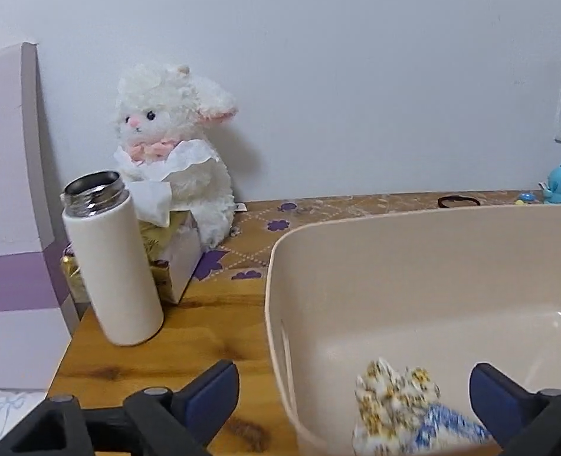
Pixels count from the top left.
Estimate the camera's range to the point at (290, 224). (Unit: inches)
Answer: 23 inches.
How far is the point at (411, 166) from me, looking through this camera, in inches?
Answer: 25 inches.
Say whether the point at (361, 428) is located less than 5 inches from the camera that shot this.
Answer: No.
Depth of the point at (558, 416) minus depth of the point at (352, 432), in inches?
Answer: -8 inches.
